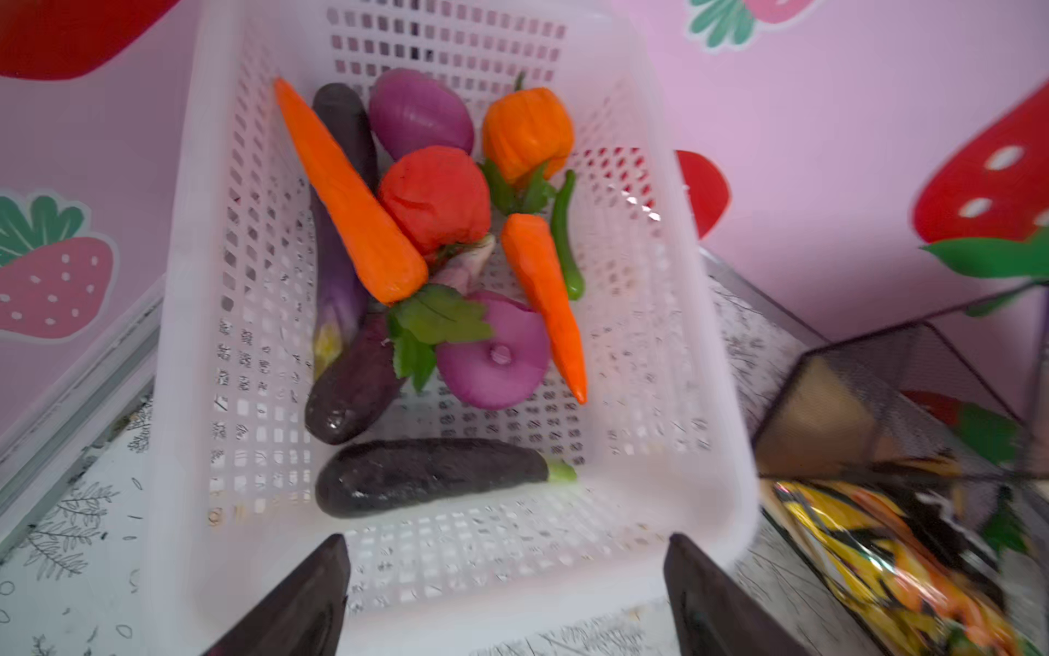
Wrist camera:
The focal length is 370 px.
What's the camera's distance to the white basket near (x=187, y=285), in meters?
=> Approximately 0.148 m
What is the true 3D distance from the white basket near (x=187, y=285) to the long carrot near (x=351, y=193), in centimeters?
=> Approximately 9.5 cm
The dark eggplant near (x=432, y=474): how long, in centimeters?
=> Approximately 13.2 cm
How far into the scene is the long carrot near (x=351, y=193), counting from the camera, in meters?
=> Approximately 0.211 m
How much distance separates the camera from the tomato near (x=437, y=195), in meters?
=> Approximately 0.222 m
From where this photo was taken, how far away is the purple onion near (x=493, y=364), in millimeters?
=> Approximately 219 mm
